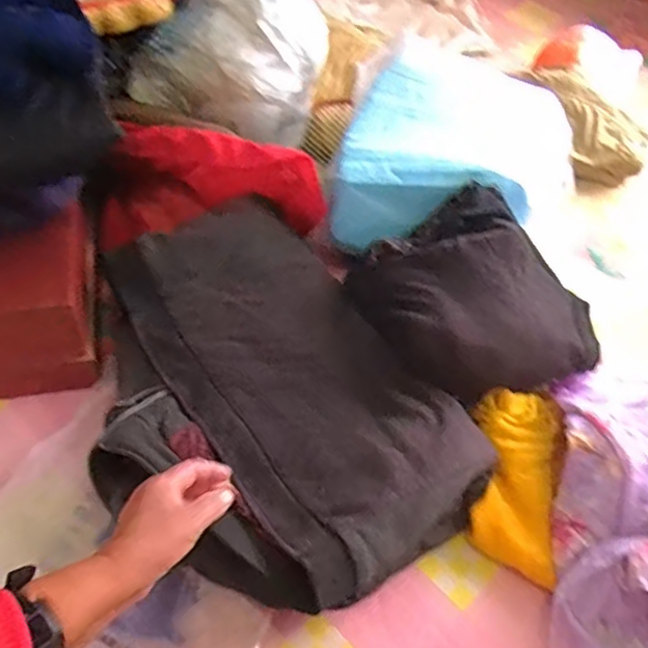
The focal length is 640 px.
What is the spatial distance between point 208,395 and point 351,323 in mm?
194

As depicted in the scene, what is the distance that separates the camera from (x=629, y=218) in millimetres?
1168

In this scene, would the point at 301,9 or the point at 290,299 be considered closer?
the point at 290,299

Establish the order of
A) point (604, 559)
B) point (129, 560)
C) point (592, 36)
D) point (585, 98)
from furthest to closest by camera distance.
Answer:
point (592, 36)
point (585, 98)
point (604, 559)
point (129, 560)

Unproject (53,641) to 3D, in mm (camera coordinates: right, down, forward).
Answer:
(-180, 211, 428)

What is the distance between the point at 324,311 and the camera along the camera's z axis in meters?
0.810

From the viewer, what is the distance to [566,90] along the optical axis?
114.2 centimetres

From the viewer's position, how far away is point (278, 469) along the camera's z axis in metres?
0.677

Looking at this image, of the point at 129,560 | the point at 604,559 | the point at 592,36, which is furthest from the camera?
the point at 592,36

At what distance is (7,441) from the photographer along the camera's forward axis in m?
0.758

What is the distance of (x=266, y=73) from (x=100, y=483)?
583 mm

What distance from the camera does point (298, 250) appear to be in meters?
0.843

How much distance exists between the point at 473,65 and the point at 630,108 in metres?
0.445

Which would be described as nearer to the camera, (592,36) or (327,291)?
(327,291)

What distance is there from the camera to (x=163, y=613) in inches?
25.57

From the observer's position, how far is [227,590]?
67.1cm

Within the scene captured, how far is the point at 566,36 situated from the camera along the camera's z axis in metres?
1.197

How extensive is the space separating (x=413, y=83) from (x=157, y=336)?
50.7 centimetres

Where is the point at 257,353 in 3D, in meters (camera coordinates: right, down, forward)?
(-0.080, 0.036, 0.775)

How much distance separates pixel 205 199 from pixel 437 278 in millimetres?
325

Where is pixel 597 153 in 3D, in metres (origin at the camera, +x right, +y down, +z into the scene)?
(0.468, -0.292, 1.104)

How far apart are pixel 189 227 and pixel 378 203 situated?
0.252 m
